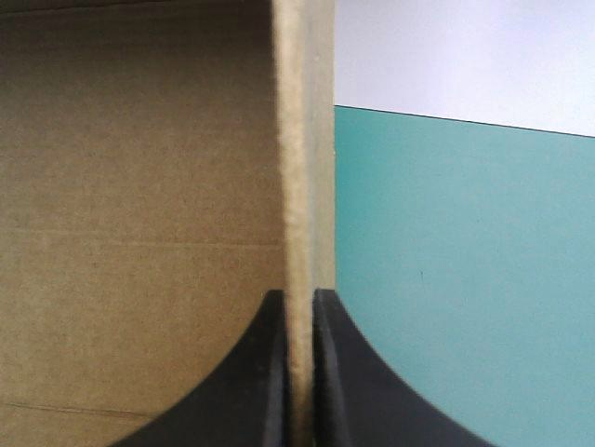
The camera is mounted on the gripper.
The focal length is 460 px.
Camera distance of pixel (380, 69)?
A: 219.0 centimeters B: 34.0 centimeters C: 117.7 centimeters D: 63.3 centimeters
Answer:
D: 63.3 centimeters
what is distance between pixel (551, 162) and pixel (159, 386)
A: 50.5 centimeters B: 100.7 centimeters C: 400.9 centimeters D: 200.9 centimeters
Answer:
A: 50.5 centimeters
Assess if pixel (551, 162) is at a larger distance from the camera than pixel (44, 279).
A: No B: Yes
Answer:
B: Yes
